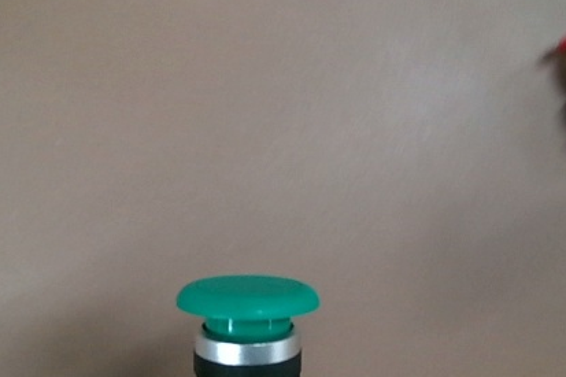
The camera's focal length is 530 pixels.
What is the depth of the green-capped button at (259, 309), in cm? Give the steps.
Real size: about 3.5 cm
Opposite edges: (181, 309), (315, 309)
Size in pixels = 315 - 181 = 134 px
Depth = focal length * real size / size in pixels = 530 * 3.5 / 134 = 13.8 cm
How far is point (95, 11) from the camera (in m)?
0.34
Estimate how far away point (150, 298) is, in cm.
34.0
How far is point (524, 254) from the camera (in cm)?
35.2
